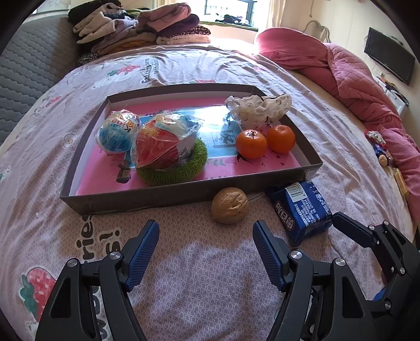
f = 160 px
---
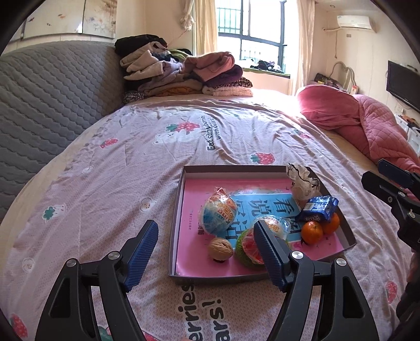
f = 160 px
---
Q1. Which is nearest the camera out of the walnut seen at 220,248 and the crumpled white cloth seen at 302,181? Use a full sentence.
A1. Looking at the walnut seen at 220,248 and the crumpled white cloth seen at 302,181, what sits nearer the lens is the walnut.

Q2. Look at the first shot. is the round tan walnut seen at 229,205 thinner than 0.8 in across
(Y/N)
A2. N.

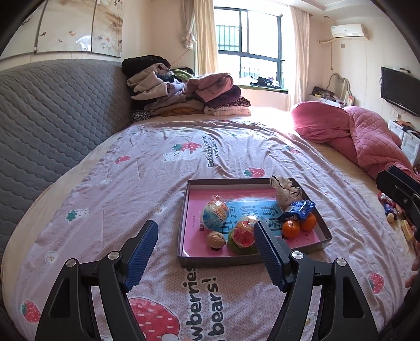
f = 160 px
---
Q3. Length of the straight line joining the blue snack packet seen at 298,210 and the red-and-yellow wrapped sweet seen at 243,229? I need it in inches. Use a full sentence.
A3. The red-and-yellow wrapped sweet seen at 243,229 lies at a distance from the blue snack packet seen at 298,210 of about 5.3 in.

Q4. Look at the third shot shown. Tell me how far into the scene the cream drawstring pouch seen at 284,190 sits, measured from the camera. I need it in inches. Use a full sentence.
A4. The distance between the lens and the cream drawstring pouch seen at 284,190 is 13.1 in.

